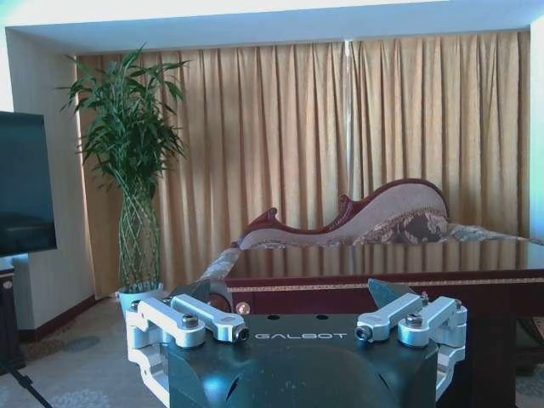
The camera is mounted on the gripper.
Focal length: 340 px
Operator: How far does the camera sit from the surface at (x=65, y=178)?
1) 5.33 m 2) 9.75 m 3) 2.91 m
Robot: 3)
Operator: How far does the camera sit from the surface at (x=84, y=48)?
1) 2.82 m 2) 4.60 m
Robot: 1)
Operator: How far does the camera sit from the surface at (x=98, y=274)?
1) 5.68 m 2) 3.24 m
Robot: 2)
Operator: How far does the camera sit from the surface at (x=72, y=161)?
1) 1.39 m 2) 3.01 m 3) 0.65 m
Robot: 2)
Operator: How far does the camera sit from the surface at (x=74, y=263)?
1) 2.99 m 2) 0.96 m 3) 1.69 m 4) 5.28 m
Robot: 1)
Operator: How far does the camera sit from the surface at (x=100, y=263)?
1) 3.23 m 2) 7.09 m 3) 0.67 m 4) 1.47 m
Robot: 1)
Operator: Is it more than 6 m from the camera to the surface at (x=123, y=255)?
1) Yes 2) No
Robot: 2)
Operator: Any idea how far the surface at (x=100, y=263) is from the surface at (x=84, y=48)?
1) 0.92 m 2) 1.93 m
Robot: 2)
